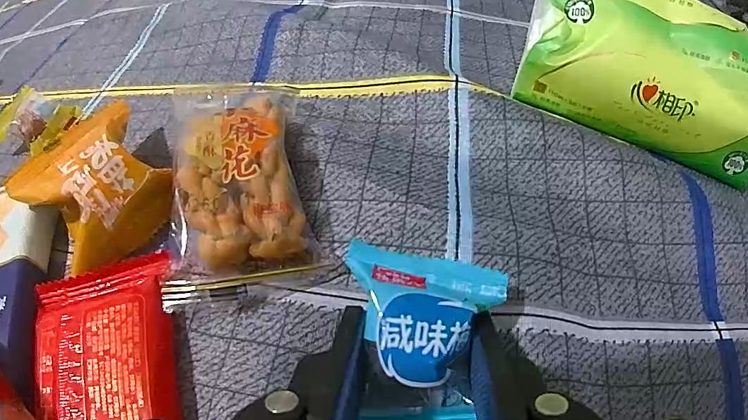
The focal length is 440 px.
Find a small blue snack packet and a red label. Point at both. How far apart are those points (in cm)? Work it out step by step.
Small blue snack packet: at (424, 302), depth ≈ 10.6 cm
Red label: at (381, 273), depth ≈ 11.3 cm
Gap in the image plane ≈ 1.3 cm
Depth gap = 11.3 - 10.6 = 0.7 cm
Distance = √(gap in the image plane² + depth gap²) = √(1.3² + 0.7²) = 1.5 cm
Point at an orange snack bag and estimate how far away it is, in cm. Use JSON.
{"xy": [111, 197], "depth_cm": 12.4}
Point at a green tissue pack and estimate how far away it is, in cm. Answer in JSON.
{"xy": [625, 56], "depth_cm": 16.4}
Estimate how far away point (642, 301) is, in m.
0.137
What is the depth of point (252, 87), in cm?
20.4
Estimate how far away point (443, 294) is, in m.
0.109
